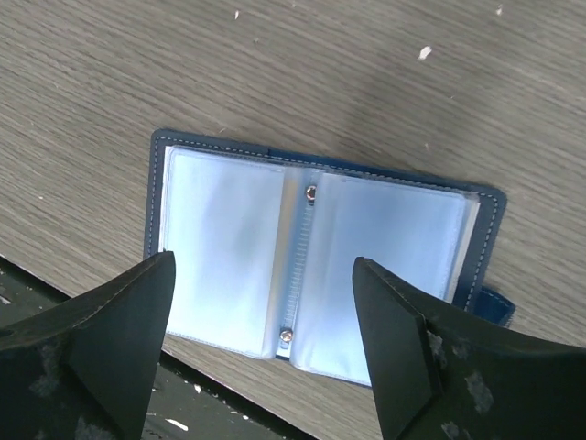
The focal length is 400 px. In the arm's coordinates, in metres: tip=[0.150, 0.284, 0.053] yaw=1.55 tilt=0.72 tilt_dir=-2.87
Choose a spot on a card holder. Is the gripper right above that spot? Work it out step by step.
Card holder: pixel (317, 267)
Spot straight below the gripper: (278, 244)
Offset right in the image ≈ 0.018 m
Offset up in the image ≈ -0.010 m
Image right, in the arm's axes = (cos(yaw), sin(yaw)) = (cos(1.55), sin(1.55)) = (0.021, 1.000)
Image up, in the arm's axes = (-sin(yaw), cos(yaw)) = (-1.000, 0.021)
Move = offset right × image right + offset up × image up = 0.018 × (0.021, 1.000) + (-0.010) × (-1.000, 0.021) = (0.010, 0.018) m
New position = tip + move = (0.150, 0.284) + (0.010, 0.018) = (0.160, 0.302) m
Length of the move = √(0.010² + 0.018²) = 0.021 m
Lined up (within 0.02 m)? 0.021 ≥ 0.02, so no
